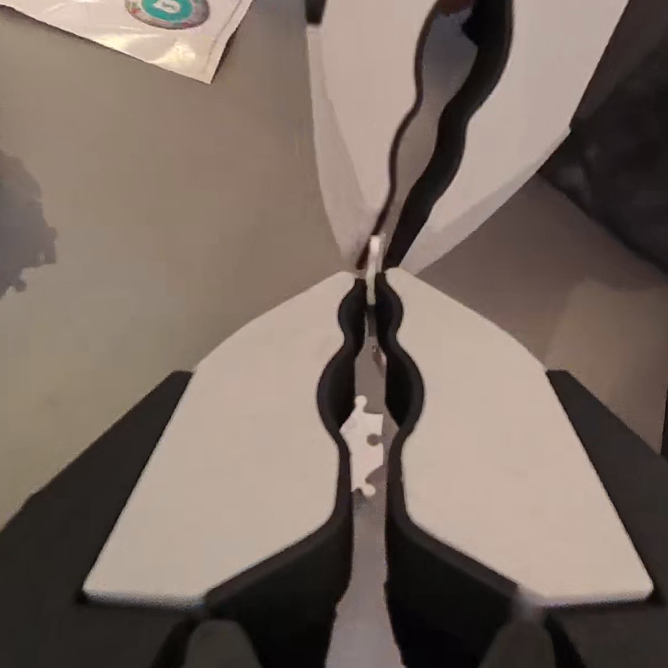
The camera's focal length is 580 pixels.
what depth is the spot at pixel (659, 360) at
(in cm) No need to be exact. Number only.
31
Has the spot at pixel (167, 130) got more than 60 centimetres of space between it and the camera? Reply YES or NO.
NO
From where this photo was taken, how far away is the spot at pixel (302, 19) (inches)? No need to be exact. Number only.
14
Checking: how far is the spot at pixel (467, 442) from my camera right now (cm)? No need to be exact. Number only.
8
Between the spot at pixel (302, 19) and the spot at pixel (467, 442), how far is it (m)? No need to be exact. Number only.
0.35
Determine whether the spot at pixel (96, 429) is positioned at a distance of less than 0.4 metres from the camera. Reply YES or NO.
YES
